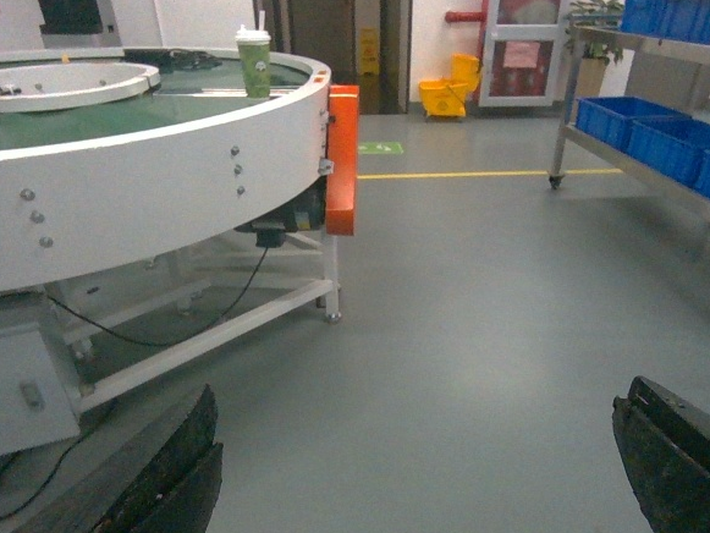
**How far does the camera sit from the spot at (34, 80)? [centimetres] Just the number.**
169.5

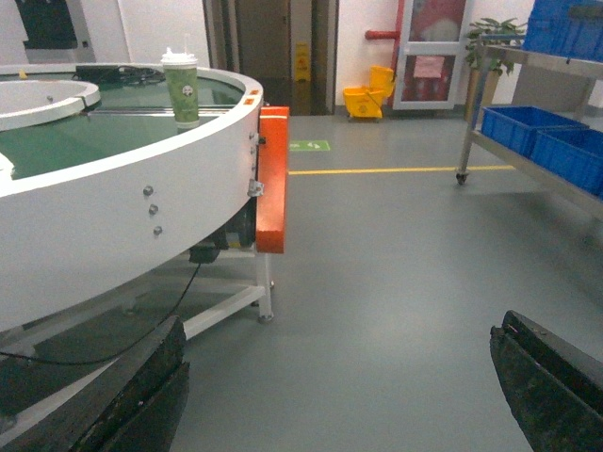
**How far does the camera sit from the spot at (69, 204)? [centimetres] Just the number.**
63.5

